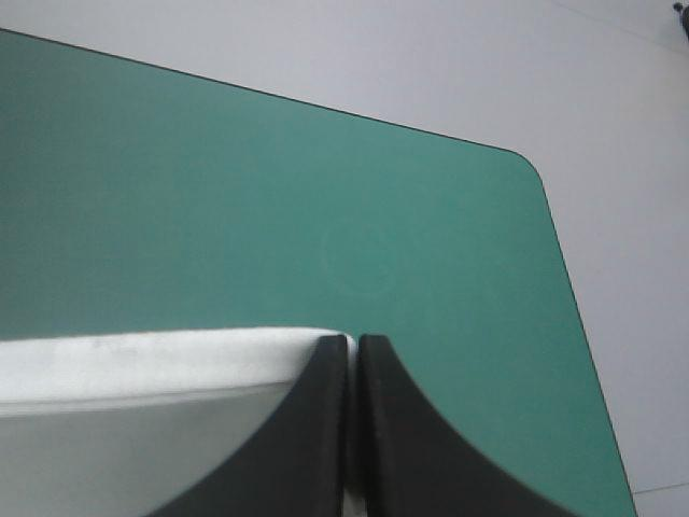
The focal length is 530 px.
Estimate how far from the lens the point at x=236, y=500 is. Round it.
about 6 cm
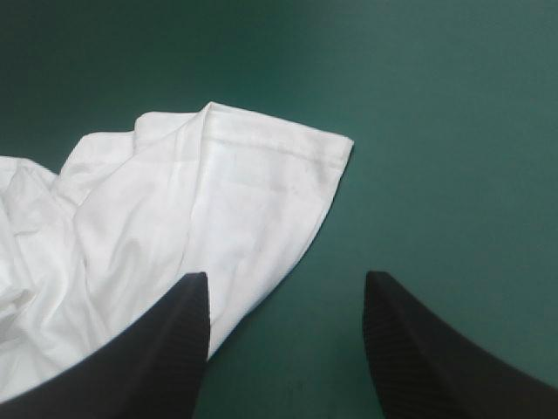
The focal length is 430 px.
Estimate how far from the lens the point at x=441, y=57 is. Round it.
about 31 cm
